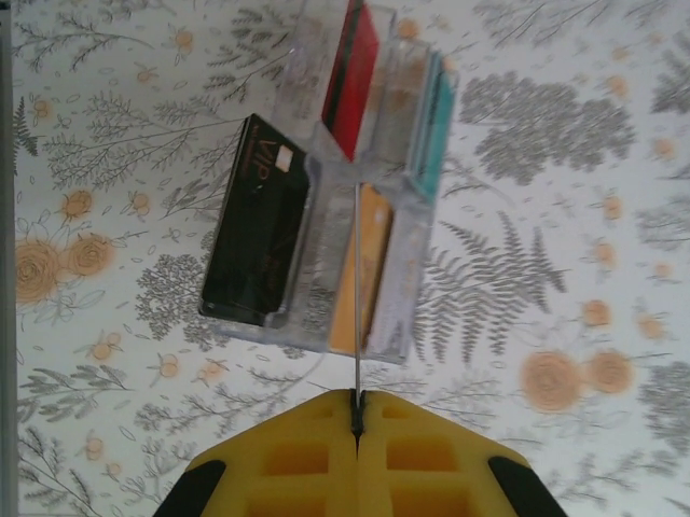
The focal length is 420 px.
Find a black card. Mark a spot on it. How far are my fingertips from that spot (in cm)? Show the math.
Where the fingertips would meet: pixel (356, 412), depth ≈ 9.4 cm
Black card: pixel (245, 284), depth ≈ 19.0 cm
Forward = object depth - fingertip depth = 19.0 - 9.4 = 9.6 cm
Right of the fingertips ≈ -4.9 cm
Down from the fingertips ≈ -2.3 cm
Distance = √(forward² + right² + down²) = √(9.6² + (-4.9)² + (-2.3)²) = 11.0 cm
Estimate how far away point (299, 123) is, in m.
0.307
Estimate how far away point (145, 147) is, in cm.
30.6
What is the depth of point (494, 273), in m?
0.292
